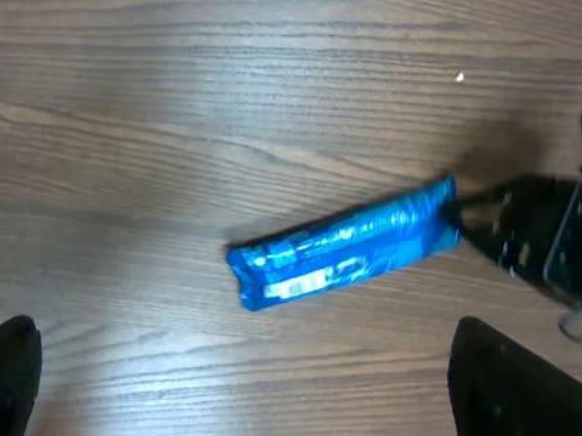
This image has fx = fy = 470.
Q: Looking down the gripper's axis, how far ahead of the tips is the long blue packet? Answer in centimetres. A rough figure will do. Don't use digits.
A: twenty-four centimetres
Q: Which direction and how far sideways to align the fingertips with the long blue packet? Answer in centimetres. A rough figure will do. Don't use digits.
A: right by eight centimetres
